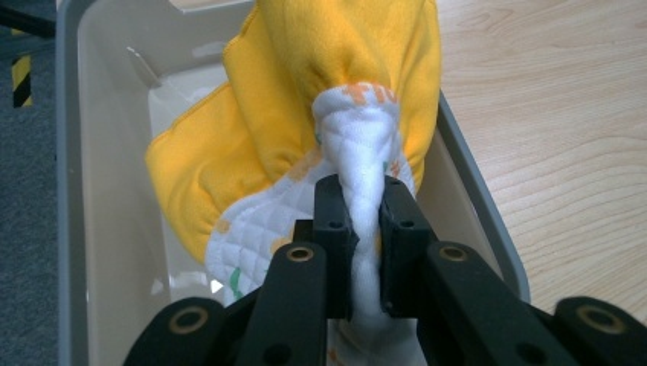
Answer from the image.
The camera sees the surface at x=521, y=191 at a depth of 25 cm.
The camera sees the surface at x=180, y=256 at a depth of 23 cm.
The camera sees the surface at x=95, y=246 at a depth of 16 cm.
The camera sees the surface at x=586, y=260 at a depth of 24 cm.
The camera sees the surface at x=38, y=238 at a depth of 83 cm.
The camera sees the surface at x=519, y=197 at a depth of 25 cm.
